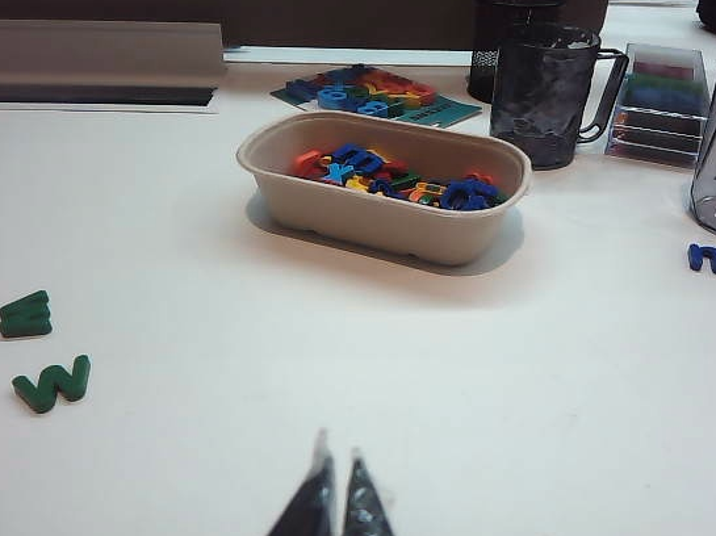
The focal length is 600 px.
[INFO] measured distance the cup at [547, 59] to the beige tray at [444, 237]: 18.0 cm.
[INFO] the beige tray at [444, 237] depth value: 34.7 cm.
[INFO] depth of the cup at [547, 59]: 44.0 cm.
